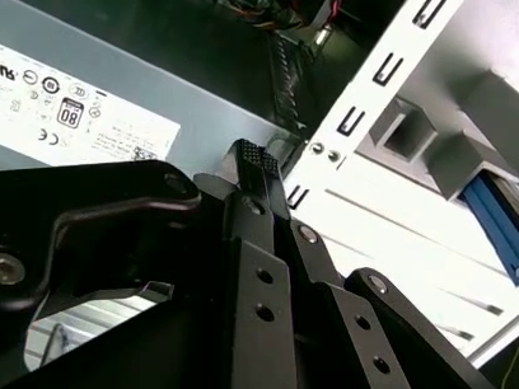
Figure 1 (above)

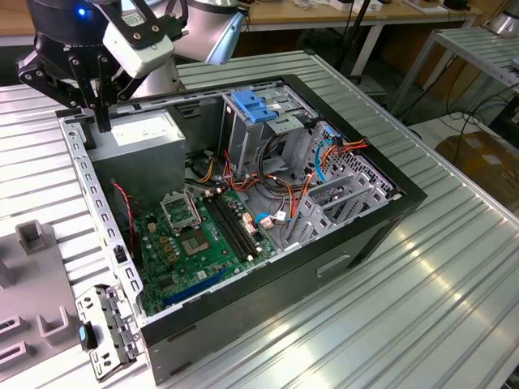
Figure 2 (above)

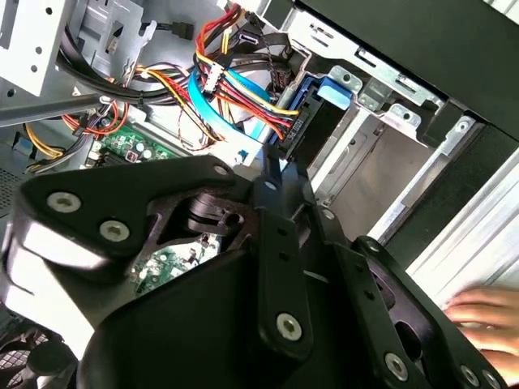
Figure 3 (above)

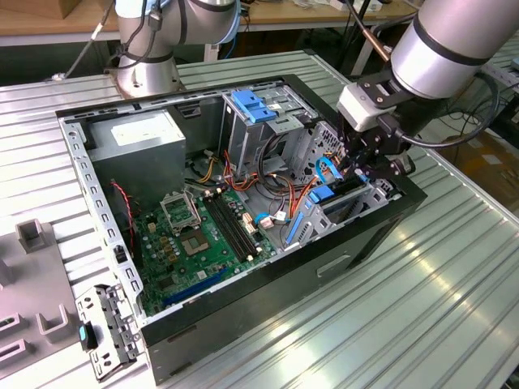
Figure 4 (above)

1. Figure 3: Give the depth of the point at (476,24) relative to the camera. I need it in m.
0.131 meters
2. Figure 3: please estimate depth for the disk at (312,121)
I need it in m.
0.172 meters
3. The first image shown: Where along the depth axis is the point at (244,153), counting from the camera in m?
0.156 meters
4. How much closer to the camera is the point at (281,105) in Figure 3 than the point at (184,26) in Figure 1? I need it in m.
0.070 meters
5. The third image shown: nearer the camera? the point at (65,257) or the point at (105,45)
the point at (65,257)
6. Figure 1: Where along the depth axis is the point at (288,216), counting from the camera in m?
0.132 meters
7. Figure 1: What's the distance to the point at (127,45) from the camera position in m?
0.192 meters
